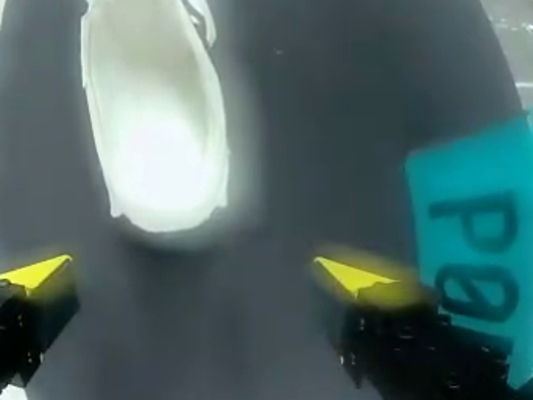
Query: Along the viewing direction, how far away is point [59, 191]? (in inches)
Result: 9.2 inches
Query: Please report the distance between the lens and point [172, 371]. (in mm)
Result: 250 millimetres
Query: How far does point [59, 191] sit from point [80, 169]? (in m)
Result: 0.026 metres
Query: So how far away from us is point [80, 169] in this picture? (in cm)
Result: 23.9 centimetres
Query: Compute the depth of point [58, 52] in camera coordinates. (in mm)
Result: 237 millimetres
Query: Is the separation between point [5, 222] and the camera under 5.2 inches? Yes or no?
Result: no
